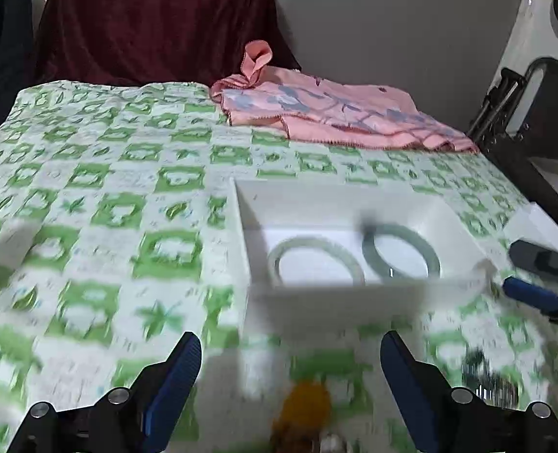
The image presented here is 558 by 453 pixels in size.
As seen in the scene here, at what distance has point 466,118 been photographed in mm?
811

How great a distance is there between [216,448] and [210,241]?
13.7 cm

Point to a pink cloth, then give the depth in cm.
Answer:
(339,108), 46.2 cm

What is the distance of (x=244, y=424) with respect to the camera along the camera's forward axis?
4.70 inches

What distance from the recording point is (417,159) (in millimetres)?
421

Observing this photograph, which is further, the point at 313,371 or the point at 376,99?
the point at 376,99

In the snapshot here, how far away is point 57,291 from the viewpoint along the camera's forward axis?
14.8cm

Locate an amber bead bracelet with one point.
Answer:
(315, 443)

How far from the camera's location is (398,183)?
34.0cm

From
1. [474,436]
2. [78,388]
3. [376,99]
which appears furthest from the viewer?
[376,99]

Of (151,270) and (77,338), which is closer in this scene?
(77,338)

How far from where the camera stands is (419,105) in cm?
78.4

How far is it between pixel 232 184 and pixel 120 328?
11.1cm

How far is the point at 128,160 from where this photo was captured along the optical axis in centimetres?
27.1

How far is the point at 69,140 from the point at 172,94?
189 mm

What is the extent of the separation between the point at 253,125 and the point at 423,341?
0.31m

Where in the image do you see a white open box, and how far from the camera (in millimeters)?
(334, 308), 152 millimeters

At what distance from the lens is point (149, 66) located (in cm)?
45.4

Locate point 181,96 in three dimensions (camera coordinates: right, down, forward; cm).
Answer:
(-15.3, -20.6, 42.2)

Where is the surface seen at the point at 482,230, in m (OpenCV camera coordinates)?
(0.250, -0.002, 0.307)
